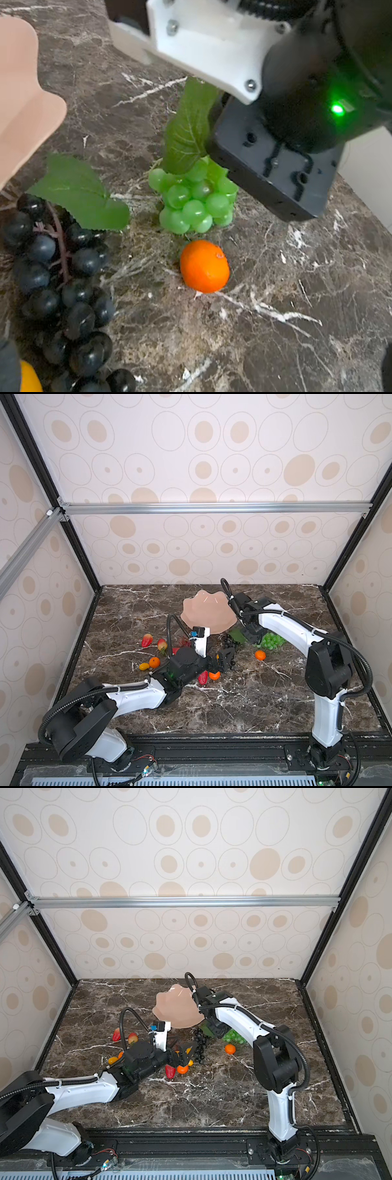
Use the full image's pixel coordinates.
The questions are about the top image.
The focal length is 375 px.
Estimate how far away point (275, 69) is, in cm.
16.8
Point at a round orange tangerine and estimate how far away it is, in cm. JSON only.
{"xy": [204, 266], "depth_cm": 30.6}
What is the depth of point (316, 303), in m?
0.387
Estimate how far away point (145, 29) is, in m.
0.186
